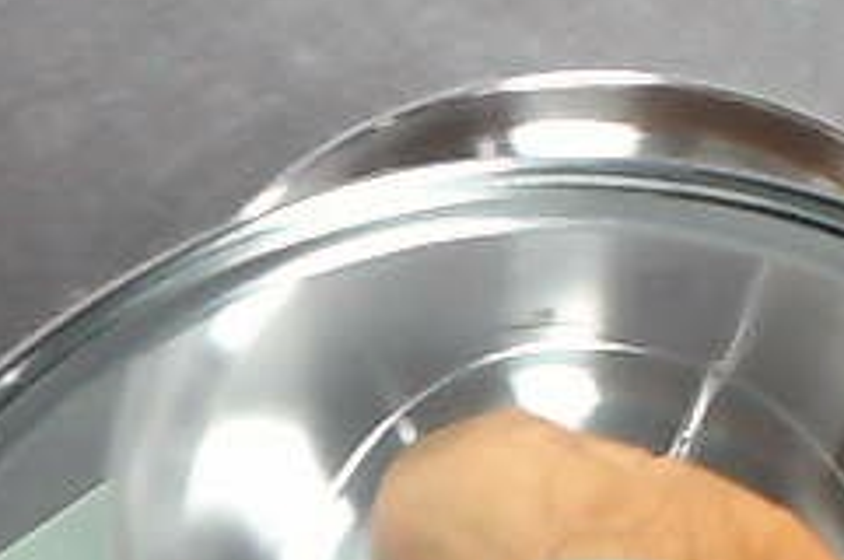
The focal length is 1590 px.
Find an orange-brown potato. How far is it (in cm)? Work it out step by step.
Pixel: (579, 495)
Edges: (372, 511), (810, 526)
Size in the image = sqrt((810 - 372)^2 + (526 - 511)^2) = 438 px
Actual size ≈ 5.4 cm
Depth = focal length * actual size / size in the image = 1590 * 5.4 / 438 = 19.6 cm
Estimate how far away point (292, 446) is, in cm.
18.0
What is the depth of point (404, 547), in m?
0.19
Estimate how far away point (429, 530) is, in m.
0.19
